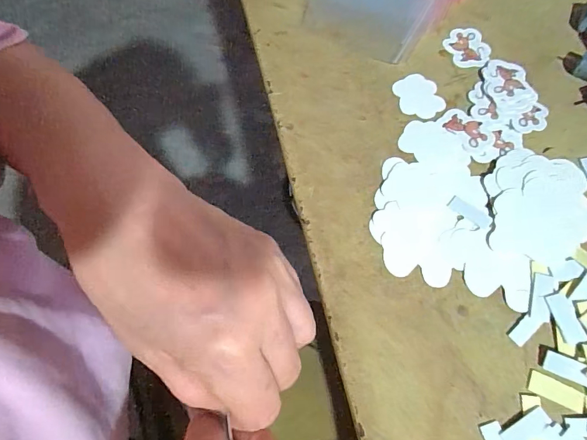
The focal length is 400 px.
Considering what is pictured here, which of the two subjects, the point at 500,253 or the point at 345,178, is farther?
the point at 345,178

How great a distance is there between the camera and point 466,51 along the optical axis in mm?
323

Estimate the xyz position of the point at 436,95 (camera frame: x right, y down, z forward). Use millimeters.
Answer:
(110, -96, 307)

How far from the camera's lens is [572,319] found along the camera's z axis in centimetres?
23.1

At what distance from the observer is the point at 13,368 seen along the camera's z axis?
209 millimetres

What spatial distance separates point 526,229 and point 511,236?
0.44 inches

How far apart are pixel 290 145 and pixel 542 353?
20.8cm

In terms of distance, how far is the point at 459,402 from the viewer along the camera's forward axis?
22.3 centimetres

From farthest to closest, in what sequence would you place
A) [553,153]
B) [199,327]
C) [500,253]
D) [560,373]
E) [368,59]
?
[368,59], [553,153], [500,253], [560,373], [199,327]

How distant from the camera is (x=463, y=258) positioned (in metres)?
0.255

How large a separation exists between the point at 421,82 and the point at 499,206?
0.385 ft

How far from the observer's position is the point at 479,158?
0.282 m

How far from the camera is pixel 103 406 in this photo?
0.264 m

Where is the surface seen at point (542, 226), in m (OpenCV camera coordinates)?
(0.160, 0.004, 0.255)

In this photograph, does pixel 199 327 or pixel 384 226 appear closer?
pixel 199 327

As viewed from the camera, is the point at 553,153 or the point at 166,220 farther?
the point at 553,153

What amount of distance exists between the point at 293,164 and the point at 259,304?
149 mm

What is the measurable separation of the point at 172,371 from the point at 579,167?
291 millimetres

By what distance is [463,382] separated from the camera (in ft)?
0.744

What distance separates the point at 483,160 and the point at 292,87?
154 millimetres

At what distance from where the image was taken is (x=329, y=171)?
0.943 feet

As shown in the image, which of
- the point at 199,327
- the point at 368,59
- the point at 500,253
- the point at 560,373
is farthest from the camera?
the point at 368,59

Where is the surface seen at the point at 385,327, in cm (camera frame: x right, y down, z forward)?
(5.6, 6.5, 24.0)
